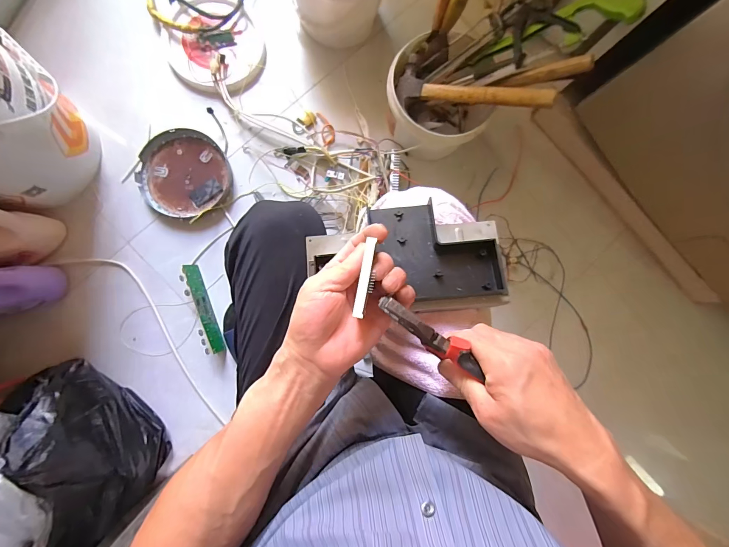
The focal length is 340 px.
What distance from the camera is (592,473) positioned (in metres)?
0.250

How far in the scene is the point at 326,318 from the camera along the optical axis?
0.971ft

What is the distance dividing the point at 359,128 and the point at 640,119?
1.893 feet

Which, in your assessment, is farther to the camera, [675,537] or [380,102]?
[380,102]

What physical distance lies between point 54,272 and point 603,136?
1220 mm

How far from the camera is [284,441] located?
0.311 metres

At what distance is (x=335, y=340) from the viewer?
0.307 meters

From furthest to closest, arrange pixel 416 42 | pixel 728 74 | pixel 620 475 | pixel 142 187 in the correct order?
pixel 142 187 > pixel 416 42 > pixel 728 74 > pixel 620 475

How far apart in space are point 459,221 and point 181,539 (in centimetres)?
42.7

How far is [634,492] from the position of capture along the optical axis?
0.252m

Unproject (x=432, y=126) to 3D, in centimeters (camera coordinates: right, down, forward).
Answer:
(15.9, -34.2, 79.0)

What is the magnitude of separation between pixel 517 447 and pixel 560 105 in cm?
81.2

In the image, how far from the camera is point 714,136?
57.4cm

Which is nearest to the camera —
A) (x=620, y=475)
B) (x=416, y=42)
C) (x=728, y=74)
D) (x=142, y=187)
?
(x=620, y=475)

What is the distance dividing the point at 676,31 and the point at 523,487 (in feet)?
2.433

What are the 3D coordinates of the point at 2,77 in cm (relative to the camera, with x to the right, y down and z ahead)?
(-55.5, -30.1, 52.0)

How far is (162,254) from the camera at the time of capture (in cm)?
76.7

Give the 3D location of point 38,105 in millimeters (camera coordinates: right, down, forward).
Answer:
(-572, -294, 595)

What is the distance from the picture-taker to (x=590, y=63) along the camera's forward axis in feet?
1.837

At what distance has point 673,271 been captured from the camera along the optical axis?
82.7 cm

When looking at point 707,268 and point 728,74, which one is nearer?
point 728,74

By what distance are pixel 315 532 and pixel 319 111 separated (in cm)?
80.4

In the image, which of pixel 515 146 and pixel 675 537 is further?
pixel 515 146
